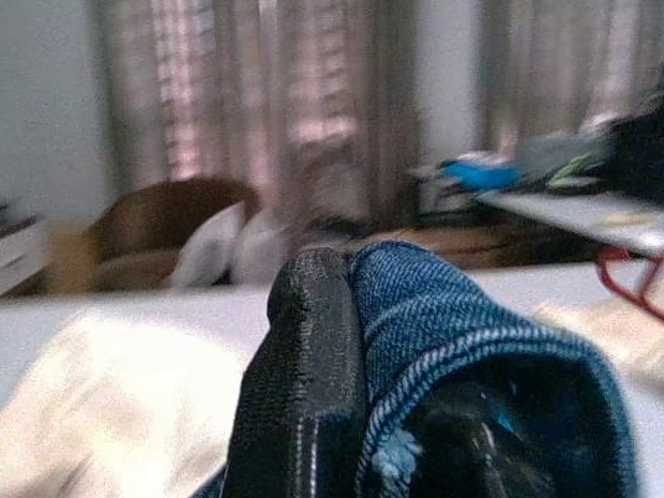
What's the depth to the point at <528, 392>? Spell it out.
Seven centimetres.
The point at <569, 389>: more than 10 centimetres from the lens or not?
No.
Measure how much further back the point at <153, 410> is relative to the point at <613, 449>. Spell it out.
Thirty-five centimetres.
